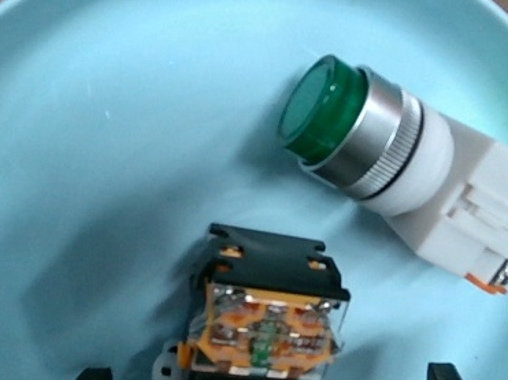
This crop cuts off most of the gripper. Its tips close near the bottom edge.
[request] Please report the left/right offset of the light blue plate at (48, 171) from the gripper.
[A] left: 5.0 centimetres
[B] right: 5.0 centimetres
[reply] [A]
